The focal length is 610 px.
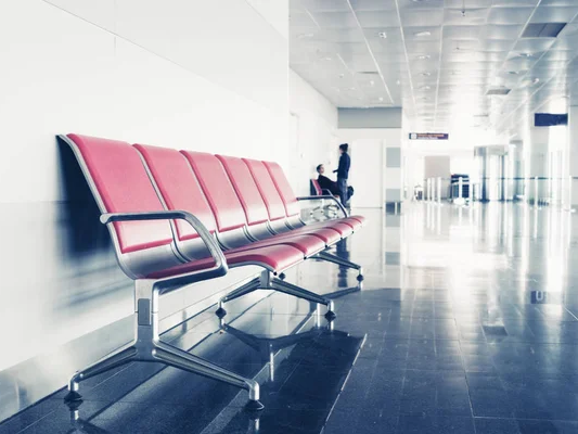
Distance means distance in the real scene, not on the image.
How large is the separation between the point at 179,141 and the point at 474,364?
1828 mm

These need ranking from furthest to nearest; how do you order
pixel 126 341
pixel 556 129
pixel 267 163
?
pixel 556 129
pixel 267 163
pixel 126 341

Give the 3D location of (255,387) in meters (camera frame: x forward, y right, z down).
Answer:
(1.96, -0.11, 0.55)

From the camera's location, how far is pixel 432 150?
37.4 metres

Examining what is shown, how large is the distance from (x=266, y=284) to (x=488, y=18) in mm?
6963

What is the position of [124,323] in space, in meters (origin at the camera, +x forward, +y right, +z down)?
(2.63, -0.71, 0.46)

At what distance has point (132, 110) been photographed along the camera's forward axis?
8.95ft

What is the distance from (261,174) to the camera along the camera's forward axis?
3898mm

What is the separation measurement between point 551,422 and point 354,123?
18472 mm

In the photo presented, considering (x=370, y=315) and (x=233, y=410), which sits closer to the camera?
(x=233, y=410)

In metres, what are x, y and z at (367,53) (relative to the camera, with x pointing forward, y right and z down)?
(11.25, 1.45, -3.03)

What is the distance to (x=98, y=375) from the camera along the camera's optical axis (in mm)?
2342

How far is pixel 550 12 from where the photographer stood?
8.24 metres

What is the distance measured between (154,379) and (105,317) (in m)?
0.39

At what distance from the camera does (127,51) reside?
8.75 ft

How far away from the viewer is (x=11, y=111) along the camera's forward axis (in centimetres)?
194

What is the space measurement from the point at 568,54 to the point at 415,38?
3118 mm

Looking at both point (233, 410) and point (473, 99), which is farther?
point (473, 99)

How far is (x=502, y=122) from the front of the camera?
22.8 meters

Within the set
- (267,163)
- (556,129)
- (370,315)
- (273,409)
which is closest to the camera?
(273,409)

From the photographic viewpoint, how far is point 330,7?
837cm

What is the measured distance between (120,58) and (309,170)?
42.8ft

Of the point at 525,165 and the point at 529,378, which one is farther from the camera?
the point at 525,165
